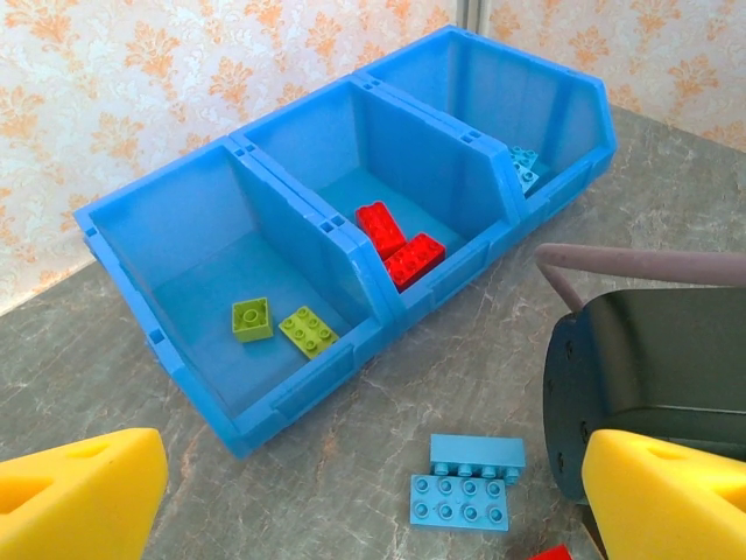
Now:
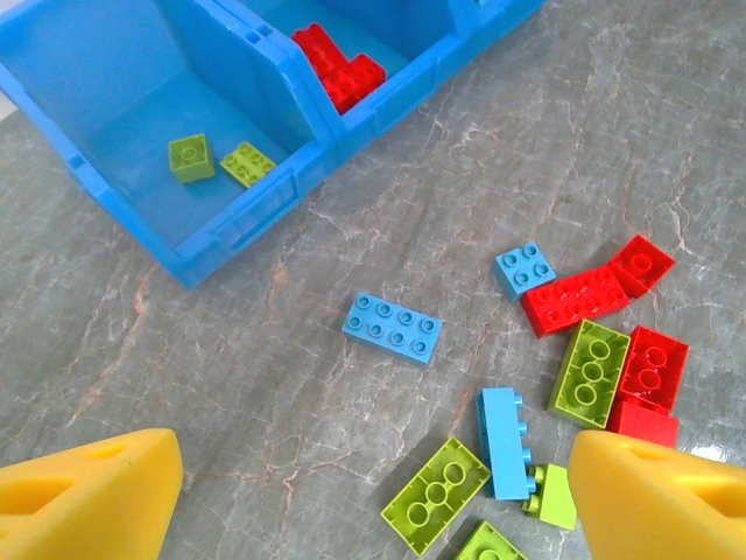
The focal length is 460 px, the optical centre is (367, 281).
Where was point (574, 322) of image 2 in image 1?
hidden
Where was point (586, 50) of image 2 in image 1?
[626, 233]
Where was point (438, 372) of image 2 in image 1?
out of view
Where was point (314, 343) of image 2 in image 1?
[362, 528]
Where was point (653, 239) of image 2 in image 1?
hidden
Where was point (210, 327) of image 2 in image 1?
[255, 499]
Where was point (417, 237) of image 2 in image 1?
[470, 414]
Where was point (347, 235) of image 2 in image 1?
[399, 407]
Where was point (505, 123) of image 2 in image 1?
[553, 299]
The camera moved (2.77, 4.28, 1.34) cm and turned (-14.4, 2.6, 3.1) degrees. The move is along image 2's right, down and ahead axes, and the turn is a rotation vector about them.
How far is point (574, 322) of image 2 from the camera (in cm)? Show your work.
In image 1: hidden, so can't triangulate
Estimated depth ≈ 31.1 cm
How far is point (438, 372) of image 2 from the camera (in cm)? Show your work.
In image 1: out of view, so can't triangulate
Estimated depth ≈ 32.2 cm
